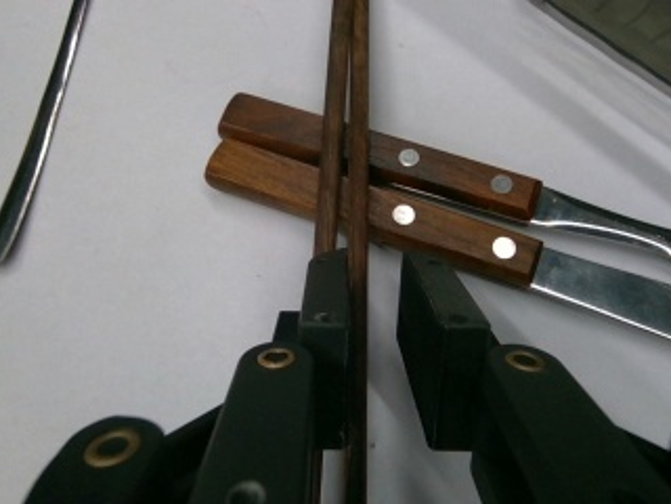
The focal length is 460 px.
Camera distance of the chopsticks at <359, 129>? Answer in centimeters.
13.4 centimeters
How much distance separates the camera from the wood-handled knife at <451, 236>? Answer in centimeters.
12.2 centimeters
How far does pixel <112, 328> lie from the point of view of this shot? Answer in centimeters.
12.9 centimeters
